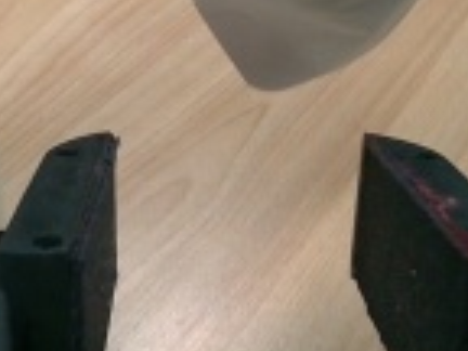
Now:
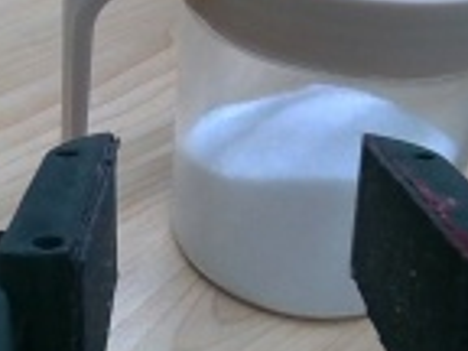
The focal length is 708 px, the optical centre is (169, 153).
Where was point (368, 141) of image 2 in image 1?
on the gripper
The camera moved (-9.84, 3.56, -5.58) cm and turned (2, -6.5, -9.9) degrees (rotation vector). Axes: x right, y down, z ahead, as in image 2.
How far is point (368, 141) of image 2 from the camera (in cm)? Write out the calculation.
Match in image 1: it moves with the camera, so can't triangulate
Depth by eye ≈ 9.9 cm
